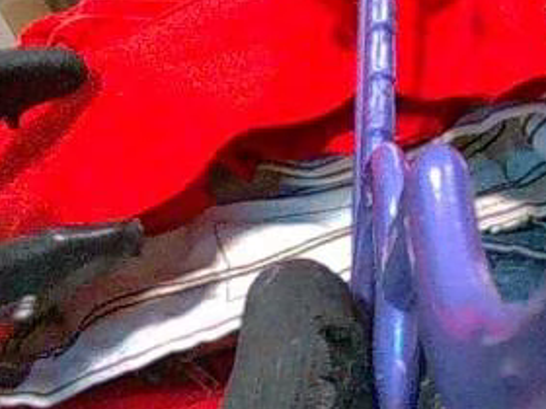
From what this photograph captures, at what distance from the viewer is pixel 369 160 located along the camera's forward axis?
10.8cm

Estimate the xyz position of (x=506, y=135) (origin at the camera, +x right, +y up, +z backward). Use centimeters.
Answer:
(8.1, 2.4, -27.1)

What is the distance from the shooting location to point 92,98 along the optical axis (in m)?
0.286

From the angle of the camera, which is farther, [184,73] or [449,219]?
[184,73]

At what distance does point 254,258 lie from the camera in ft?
0.907

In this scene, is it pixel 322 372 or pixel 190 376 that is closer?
pixel 322 372

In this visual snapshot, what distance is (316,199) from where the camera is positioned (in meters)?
0.283

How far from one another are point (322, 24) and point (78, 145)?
95 millimetres

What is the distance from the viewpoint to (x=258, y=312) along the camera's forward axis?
0.254ft

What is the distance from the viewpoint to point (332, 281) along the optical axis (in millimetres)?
80

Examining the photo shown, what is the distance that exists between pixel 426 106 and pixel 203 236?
104 millimetres

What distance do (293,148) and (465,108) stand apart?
0.220 ft

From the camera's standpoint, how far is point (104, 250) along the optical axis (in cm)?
23.8

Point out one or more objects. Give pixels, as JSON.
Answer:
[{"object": "purple bar", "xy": [373, 41]}]

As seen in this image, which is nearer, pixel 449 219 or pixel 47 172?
pixel 449 219

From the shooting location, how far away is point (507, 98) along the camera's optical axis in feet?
0.696

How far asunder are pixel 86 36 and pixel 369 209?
0.917 feet

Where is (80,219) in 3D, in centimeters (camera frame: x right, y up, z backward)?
(-6.5, -0.5, -26.7)
